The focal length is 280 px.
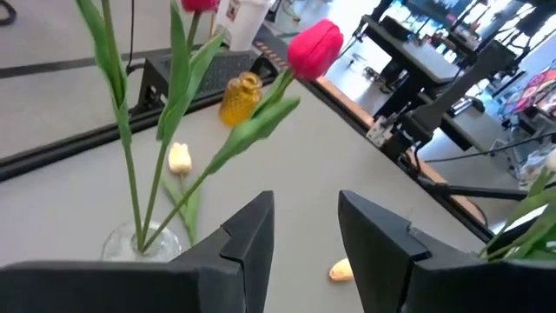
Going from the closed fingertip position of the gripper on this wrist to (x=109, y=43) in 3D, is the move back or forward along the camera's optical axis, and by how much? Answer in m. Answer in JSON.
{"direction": "forward", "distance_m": 0.069}

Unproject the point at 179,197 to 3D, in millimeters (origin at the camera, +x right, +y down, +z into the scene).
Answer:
(-146, 56, 407)

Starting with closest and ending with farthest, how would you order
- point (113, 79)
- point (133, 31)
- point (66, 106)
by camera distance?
1. point (113, 79)
2. point (66, 106)
3. point (133, 31)

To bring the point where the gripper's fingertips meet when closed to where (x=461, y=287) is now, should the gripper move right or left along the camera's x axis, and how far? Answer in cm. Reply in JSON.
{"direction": "right", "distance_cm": 1.9}

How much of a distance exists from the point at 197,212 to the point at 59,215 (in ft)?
0.53

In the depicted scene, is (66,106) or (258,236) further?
(66,106)

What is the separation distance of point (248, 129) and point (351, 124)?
63.4cm

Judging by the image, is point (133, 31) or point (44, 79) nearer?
point (44, 79)

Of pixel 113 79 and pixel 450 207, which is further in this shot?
pixel 450 207

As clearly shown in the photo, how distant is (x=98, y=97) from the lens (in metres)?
1.51

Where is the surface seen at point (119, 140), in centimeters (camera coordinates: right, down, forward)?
(-24.2, -2.8, 42.1)

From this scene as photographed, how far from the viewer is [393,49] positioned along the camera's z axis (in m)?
1.17

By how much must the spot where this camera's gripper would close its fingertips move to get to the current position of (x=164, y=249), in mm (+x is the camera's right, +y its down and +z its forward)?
(-124, 69, 166)

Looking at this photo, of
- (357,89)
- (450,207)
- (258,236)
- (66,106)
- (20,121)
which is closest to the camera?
(258,236)

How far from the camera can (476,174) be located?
9.930 ft

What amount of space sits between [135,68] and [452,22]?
1634 millimetres

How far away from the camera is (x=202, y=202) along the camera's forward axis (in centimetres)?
42.8

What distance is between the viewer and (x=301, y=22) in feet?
12.77

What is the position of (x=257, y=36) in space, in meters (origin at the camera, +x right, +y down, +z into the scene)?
(-0.236, -1.270, 2.919)

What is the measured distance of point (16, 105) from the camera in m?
1.27

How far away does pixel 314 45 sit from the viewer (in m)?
0.20

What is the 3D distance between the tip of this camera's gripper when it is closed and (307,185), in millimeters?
451

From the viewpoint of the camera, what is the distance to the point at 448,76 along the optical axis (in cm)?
117.9

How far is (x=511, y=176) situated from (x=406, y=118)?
3.85m

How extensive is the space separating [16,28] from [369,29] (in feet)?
6.20

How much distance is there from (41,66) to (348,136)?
1.66m

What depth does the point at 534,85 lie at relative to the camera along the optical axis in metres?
3.56
